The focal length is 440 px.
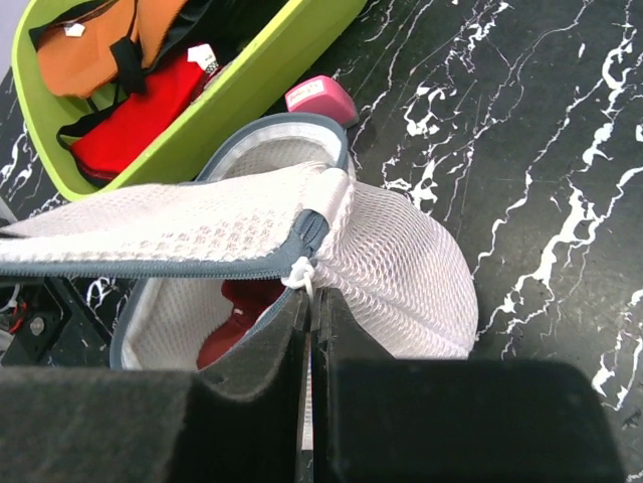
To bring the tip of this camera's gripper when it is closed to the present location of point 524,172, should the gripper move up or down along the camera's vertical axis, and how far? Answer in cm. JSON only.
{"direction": "up", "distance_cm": 6.5}

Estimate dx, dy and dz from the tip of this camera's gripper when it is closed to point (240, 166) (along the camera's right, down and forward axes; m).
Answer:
(-0.045, -0.063, 0.112)

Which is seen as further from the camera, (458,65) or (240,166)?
(458,65)

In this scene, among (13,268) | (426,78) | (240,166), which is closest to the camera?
(13,268)

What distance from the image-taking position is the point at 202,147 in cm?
36.8

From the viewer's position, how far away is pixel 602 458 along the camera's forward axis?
29mm

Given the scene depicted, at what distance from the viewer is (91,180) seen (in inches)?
15.47

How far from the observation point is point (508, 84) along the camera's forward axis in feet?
0.985

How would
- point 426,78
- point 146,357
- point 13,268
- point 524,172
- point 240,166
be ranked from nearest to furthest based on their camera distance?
point 13,268 → point 146,357 → point 240,166 → point 524,172 → point 426,78

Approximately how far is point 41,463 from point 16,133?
684mm

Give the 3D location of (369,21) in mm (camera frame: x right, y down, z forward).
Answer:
(40, -183, 362)

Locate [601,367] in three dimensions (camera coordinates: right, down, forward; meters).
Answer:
(0.164, 0.074, 0.246)

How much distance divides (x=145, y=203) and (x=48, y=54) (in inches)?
15.01

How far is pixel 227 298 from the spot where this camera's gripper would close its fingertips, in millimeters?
128

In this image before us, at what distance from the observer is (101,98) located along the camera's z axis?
0.459m

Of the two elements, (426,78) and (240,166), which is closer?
(240,166)

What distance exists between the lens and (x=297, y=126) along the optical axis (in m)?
0.224

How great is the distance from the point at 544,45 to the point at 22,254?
323 mm

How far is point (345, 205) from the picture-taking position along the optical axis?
6.42 inches

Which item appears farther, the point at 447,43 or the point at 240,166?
the point at 447,43

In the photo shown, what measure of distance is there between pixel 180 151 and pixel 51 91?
18.9 centimetres

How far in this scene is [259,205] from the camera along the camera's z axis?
6.58 inches

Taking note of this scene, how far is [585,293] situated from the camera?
25.7cm

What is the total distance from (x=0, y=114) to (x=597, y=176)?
2.333 feet

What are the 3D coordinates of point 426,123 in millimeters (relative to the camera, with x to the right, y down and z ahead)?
(79, -88, 323)

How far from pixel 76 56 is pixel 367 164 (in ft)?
1.070

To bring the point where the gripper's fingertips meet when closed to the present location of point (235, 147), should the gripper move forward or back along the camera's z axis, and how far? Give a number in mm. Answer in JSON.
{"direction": "forward", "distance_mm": 107}
